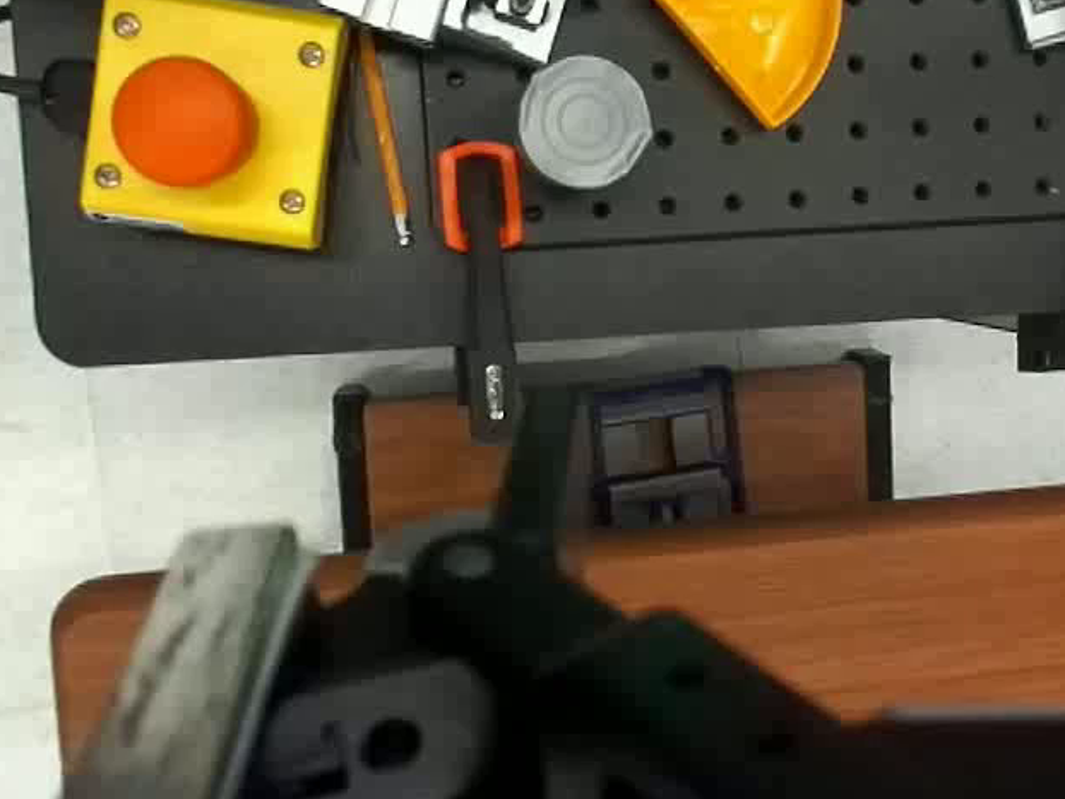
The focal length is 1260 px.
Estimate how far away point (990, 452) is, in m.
1.328
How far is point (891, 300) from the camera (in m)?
0.508
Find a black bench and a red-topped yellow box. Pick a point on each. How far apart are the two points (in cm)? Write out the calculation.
Black bench: pixel (807, 279), depth ≈ 50.0 cm
Red-topped yellow box: pixel (225, 108), depth ≈ 36.8 cm
Gap across the image ≈ 18.7 cm
Depth gap = 50.0 - 36.8 = 13.2 cm
Total distance = √(gap across the image² + depth gap²) = √(18.7² + 13.2²) = 22.9 cm
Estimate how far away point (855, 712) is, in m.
0.501
